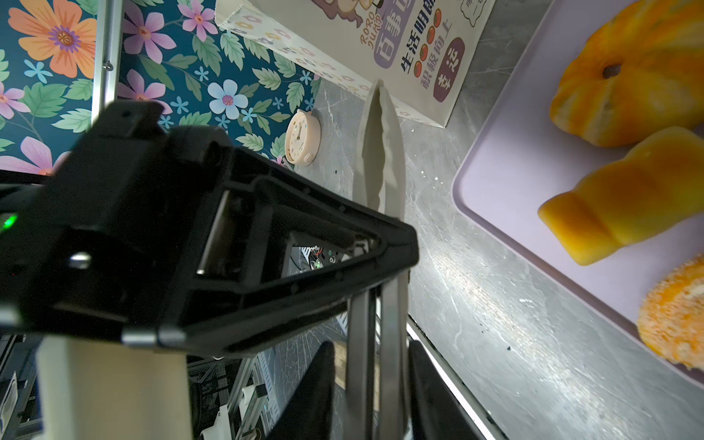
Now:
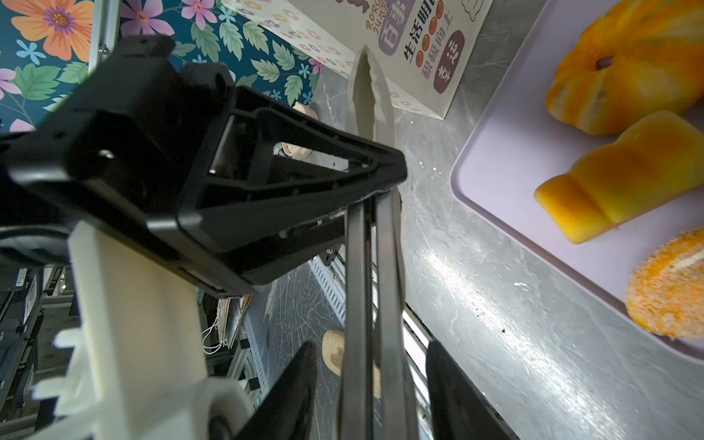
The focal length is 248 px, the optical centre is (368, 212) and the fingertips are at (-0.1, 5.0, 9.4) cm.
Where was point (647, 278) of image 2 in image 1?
[660, 303]
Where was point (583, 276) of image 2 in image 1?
[592, 295]
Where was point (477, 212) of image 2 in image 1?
[480, 225]
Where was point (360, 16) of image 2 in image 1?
[355, 31]
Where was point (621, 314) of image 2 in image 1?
[633, 338]
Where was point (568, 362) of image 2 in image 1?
[578, 384]
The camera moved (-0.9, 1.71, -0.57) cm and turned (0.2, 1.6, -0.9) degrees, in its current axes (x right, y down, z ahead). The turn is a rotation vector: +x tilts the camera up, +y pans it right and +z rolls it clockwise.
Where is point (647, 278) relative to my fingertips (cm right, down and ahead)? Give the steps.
Same point in image 1: (660, 303)
Lens distortion: small
With the camera's turn undone = (660, 303) rotated by (-0.2, -1.6, 0.9) degrees = (643, 305)
Shift in y = 305 − 278 = 27 px
Pixels from centre = 305 − 212 = 93 px
Depth = (focal length × move down − pixels from centre × move ahead) / shift = (248 × 1.71 − 93 × (-0.57)) / 27 = (424.08 − (-53.01)) / 27 = 477.09 / 27 = 17.7 cm
Right of the camera ≈ 20.1 cm
Down from the camera ≈ 4.5 cm
From the fingertips = (right, down, depth) − fingertips = (20.1, 4.5, 17.7) − (-0.1, 5.0, 9.4) = (20.2, -0.5, 8.3) cm
Between the fingers? no
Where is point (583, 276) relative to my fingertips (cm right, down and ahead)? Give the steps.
Same point in image 1: (592, 295)
Lens distortion: small
With the camera's turn undone = (592, 295) rotated by (-0.2, -1.6, 0.9) degrees = (579, 297)
Shift in y = 297 − 276 = 21 px
Pixels from centre = 297 − 212 = 85 px
Depth = (focal length × move down − pixels from centre × move ahead) / shift = (248 × 1.71 − 85 × (-0.57)) / 21 = (424.08 − (-48.45)) / 21 = 472.53 / 21 = 22.5 cm
Right of the camera ≈ 19.6 cm
Down from the camera ≈ 5.5 cm
From the fingertips = (right, down, depth) − fingertips = (19.6, 5.5, 22.5) − (-0.1, 5.0, 9.4) = (19.7, 0.5, 13.1) cm
Between the fingers? no
